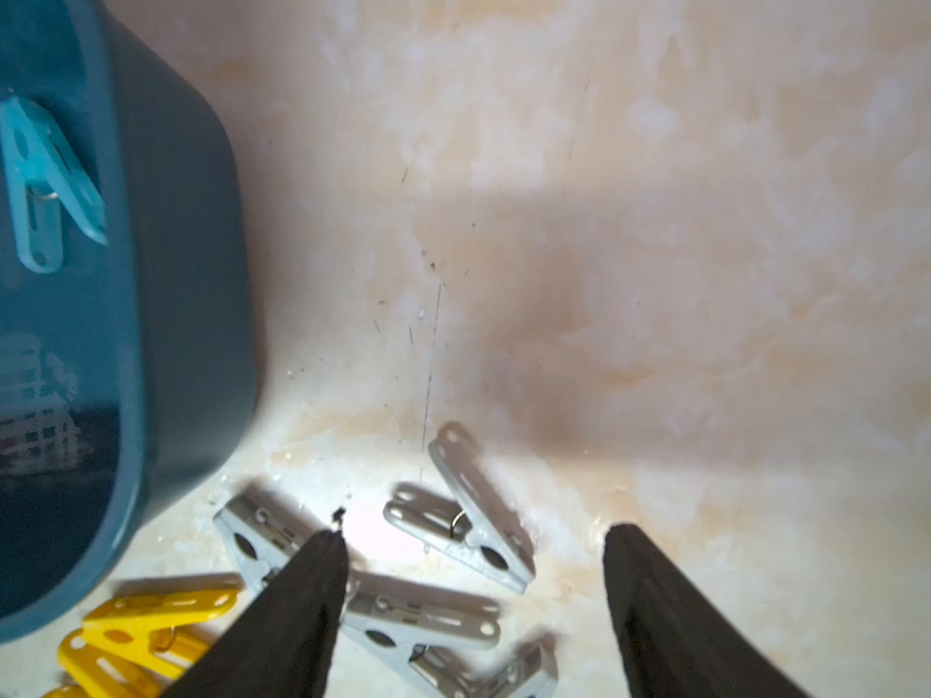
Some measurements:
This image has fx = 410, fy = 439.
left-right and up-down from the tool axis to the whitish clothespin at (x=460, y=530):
Left by 0.1 inches, then down by 1.7 inches
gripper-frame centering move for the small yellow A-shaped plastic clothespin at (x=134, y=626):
Left by 4.9 inches, then down by 2.8 inches
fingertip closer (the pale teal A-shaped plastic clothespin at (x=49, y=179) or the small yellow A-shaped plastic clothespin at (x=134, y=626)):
The small yellow A-shaped plastic clothespin
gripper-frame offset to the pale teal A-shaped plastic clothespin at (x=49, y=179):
Left by 6.0 inches, then up by 2.7 inches, then forward by 3.5 inches
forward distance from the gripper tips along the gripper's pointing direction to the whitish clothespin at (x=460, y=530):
1.7 inches
